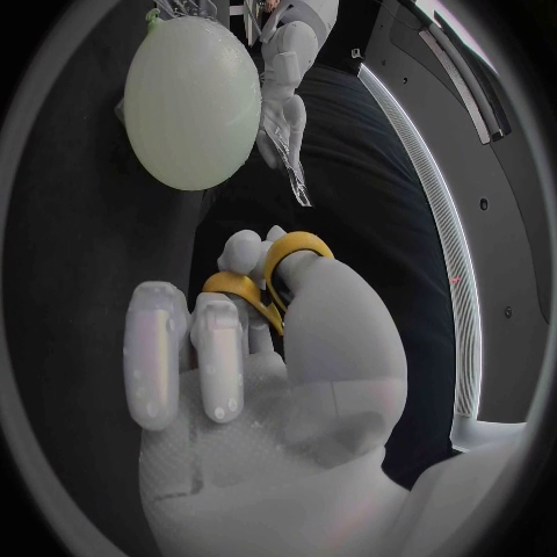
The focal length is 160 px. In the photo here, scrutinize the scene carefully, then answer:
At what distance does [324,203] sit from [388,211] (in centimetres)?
49.2

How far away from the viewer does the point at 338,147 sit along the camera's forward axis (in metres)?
0.892

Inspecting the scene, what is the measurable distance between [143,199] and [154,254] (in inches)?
2.95

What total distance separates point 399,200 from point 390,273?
1.732ft

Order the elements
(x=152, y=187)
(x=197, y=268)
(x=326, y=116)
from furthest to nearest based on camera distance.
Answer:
(x=326, y=116), (x=197, y=268), (x=152, y=187)

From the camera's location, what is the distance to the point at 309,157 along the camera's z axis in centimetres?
83.3

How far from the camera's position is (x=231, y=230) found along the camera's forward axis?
26.15 inches

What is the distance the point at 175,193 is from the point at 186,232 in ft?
0.255

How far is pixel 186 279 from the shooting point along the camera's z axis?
319mm

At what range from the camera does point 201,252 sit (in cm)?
62.9

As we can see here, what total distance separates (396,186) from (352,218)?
0.608 metres

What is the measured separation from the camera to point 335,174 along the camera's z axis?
83.3 centimetres

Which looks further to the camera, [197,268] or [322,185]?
[322,185]

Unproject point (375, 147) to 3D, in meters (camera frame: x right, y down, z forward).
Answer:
(0.848, -0.868, 0.970)

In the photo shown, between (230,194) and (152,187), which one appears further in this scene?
(230,194)

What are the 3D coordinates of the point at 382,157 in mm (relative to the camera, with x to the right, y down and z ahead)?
(893, -794, 956)

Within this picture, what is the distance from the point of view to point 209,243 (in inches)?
25.25

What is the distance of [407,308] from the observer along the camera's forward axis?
0.734 metres

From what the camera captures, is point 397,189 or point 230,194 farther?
point 397,189

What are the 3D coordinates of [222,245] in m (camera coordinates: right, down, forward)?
(-0.221, -0.110, 0.644)

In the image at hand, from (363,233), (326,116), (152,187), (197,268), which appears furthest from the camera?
(326,116)

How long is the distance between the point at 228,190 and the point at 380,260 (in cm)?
86.4

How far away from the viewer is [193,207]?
0.324m
